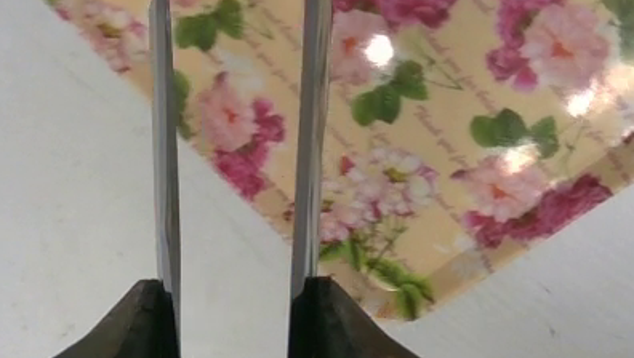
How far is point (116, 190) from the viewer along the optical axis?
360 millimetres

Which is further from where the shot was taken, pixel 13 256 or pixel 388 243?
pixel 13 256

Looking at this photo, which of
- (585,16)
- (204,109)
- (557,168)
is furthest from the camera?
(204,109)

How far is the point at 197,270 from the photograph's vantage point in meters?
0.370

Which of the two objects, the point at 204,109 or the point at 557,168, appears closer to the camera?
the point at 557,168

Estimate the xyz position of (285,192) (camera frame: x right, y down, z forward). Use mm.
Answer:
(-16, 7, 337)

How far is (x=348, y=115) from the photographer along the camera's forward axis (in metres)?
0.313

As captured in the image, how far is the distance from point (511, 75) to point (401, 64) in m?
0.045

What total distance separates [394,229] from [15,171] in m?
0.208

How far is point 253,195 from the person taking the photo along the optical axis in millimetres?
329

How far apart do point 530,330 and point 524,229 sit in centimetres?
6.0

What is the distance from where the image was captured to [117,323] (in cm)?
11.0

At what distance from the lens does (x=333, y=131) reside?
12.52 inches

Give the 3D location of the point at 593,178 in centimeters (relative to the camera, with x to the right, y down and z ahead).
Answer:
(11.3, 0.0, 30.0)

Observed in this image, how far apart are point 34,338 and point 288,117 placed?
0.230m

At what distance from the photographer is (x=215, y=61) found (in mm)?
317

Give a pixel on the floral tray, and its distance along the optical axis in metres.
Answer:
(589, 59), 0.286 metres

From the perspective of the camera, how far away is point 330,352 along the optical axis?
11.3 centimetres
